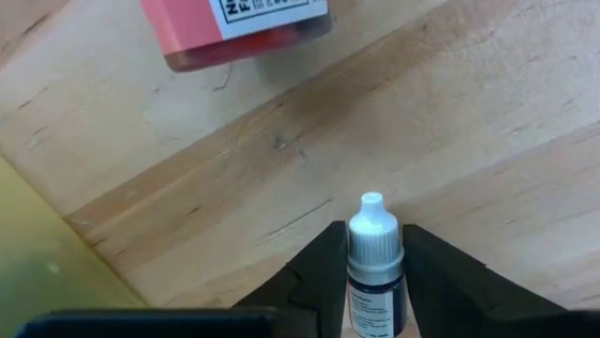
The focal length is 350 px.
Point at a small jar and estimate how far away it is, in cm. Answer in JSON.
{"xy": [223, 21], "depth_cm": 5.6}
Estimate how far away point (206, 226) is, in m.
0.121
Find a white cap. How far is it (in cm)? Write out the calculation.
Pixel: (375, 252)
Opposite edges: (375, 193), (375, 285)
Span in the image = 285 - 193 = 92 px
True span ≈ 2.7 cm
Distance = focal length · true span / span in the image = 350 · 2.7 / 92 = 10.3 cm
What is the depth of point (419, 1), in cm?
8.3
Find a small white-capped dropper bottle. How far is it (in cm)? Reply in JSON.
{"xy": [377, 295], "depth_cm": 10.3}
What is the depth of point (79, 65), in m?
0.097
